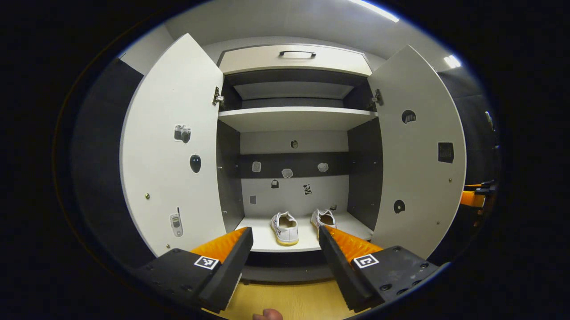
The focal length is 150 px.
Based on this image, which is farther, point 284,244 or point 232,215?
point 232,215

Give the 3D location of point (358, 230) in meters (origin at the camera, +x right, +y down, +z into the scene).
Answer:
(0.263, 0.281, 0.401)

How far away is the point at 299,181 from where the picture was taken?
61.4 cm

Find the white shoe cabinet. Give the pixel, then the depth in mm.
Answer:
[296, 119], 453 mm

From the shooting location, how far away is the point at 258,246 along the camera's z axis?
0.36m

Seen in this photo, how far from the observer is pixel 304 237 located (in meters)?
0.42

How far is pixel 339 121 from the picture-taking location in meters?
0.47

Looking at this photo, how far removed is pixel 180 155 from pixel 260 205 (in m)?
0.48

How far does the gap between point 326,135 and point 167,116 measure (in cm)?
58.8

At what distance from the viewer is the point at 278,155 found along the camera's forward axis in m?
0.61

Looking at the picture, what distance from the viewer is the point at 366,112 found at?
372 mm

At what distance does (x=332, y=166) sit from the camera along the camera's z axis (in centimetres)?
61.3

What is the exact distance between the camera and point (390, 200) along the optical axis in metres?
0.30

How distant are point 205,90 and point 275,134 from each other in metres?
0.38

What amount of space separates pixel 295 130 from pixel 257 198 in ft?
1.25

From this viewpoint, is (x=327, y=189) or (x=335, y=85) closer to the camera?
(x=335, y=85)

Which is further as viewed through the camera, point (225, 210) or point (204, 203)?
point (225, 210)

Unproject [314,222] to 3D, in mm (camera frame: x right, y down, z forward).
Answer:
(112, 261, 485)
